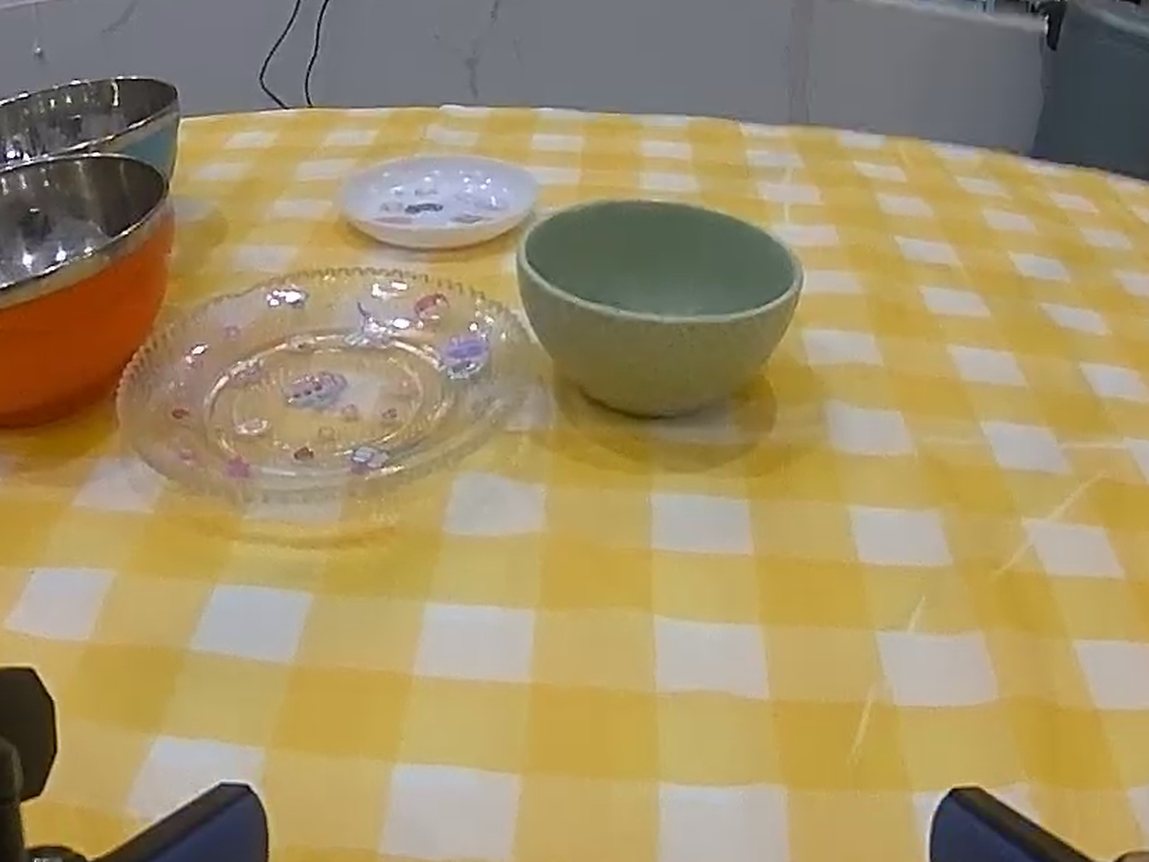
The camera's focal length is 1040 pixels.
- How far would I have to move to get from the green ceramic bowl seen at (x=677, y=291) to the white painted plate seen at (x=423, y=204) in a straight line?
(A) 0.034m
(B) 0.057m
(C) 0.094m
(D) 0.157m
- (D) 0.157m
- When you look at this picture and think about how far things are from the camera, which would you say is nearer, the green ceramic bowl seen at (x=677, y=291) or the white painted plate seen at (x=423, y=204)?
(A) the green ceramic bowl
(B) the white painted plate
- (A) the green ceramic bowl
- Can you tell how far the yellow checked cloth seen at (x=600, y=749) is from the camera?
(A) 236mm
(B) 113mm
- (A) 236mm
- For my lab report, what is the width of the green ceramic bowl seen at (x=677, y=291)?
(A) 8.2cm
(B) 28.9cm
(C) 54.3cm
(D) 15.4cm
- (A) 8.2cm
